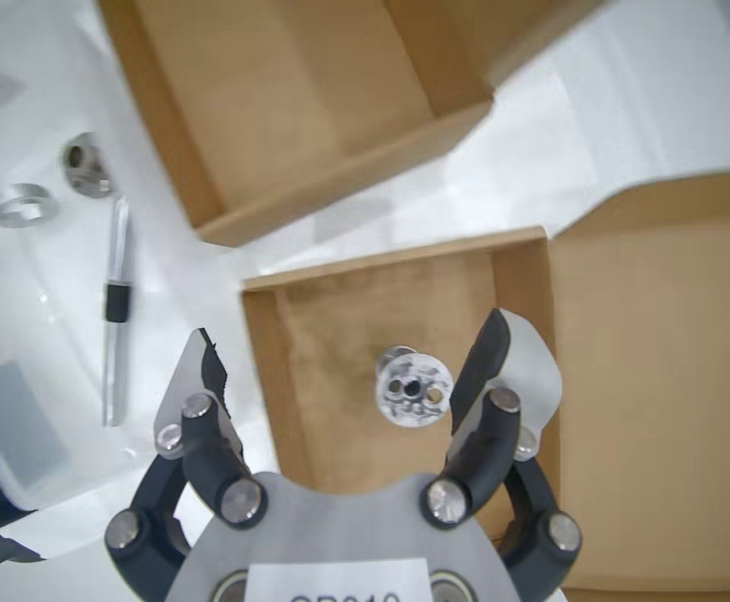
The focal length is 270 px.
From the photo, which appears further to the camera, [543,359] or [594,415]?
[594,415]

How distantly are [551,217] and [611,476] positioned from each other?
0.210 metres

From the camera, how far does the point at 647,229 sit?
14.5 cm

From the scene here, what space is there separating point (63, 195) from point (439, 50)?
1.139 feet

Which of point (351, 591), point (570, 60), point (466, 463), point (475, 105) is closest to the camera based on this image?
point (351, 591)

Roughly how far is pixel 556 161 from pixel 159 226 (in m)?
0.364

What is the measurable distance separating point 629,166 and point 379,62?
251mm

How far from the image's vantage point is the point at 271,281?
179 mm

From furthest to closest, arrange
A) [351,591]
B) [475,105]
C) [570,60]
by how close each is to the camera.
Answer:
1. [570,60]
2. [475,105]
3. [351,591]

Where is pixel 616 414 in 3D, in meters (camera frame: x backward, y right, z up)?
(-0.178, 0.179, -0.083)

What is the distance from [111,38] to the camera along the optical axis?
0.158m

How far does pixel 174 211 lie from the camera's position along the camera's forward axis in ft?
0.790

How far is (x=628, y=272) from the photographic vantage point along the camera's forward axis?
16.0 centimetres

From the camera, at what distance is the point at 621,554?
0.186 meters

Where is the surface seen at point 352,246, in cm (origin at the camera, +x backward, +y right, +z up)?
(-24.2, -0.6, 4.2)

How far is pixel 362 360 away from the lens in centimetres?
25.0

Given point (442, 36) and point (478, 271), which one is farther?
point (478, 271)

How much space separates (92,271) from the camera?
243mm

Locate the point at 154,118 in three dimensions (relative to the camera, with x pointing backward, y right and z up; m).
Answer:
(-0.178, -0.140, 0.121)

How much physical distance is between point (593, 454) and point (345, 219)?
0.263 meters

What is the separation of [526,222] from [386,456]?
25.3cm

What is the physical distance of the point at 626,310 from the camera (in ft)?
0.542

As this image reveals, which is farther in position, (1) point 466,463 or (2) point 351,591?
(1) point 466,463
